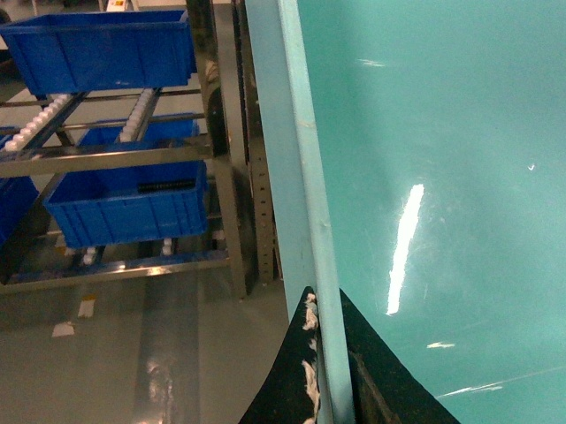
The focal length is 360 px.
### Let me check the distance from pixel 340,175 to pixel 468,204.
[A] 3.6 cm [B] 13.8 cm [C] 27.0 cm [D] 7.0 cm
[D] 7.0 cm

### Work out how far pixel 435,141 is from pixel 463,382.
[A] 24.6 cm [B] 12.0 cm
[B] 12.0 cm

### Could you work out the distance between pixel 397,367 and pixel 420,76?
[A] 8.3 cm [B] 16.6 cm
[B] 16.6 cm

